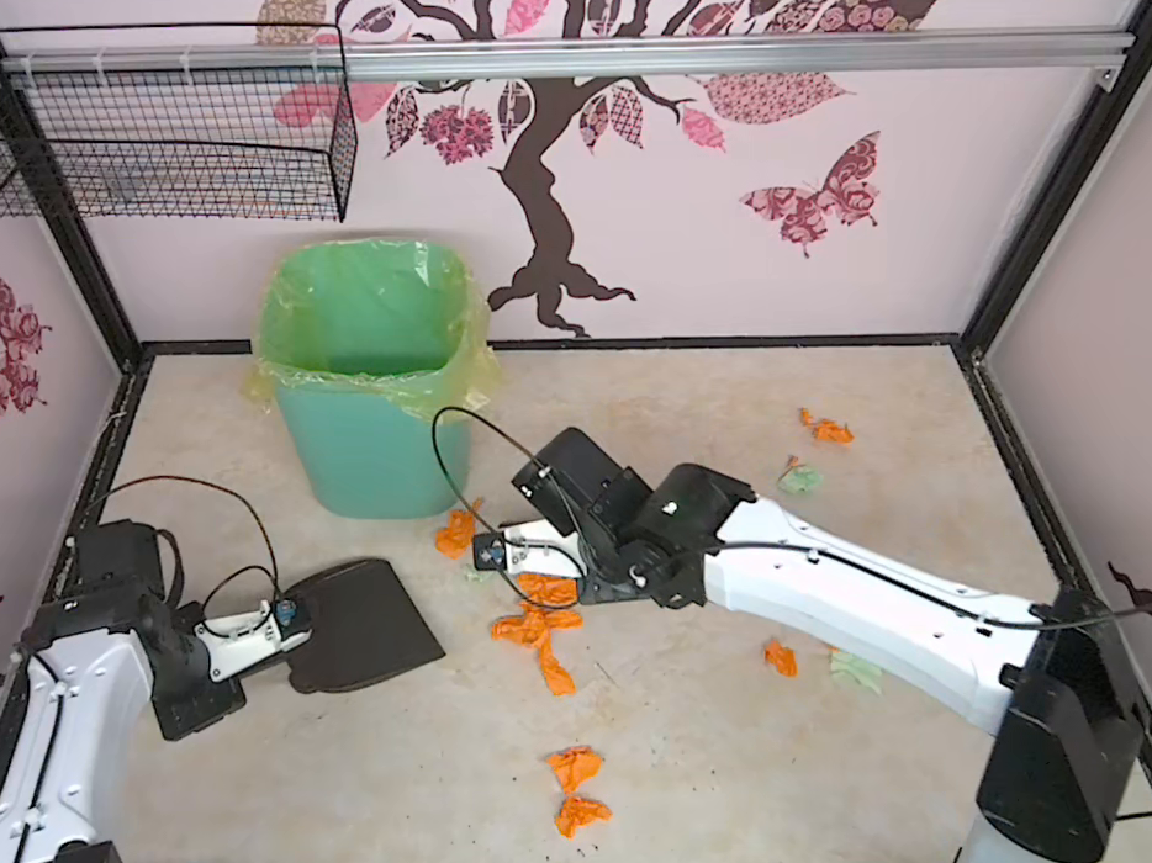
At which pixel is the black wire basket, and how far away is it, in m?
(278, 144), 0.819 m
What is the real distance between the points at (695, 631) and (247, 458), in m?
0.580
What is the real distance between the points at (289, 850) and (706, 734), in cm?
41.6
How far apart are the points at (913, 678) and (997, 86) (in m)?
0.796
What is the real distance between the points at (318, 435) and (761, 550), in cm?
56.3
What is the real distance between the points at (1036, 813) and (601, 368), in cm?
80.9
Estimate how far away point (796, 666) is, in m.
0.933
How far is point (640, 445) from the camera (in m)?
1.128
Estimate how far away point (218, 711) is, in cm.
74.4
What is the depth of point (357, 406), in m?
0.865
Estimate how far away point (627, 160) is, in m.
1.066
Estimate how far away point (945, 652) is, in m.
0.478
